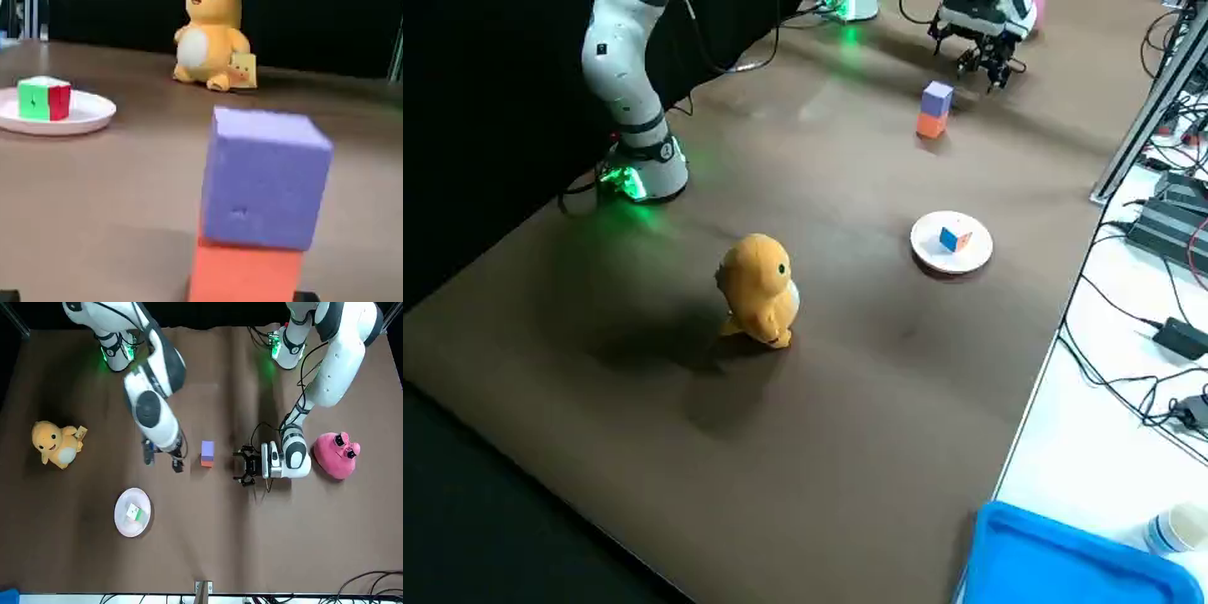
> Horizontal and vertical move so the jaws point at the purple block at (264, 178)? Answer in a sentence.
It needs 48 millimeters right and 24 millimeters up.
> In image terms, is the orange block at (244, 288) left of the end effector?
no
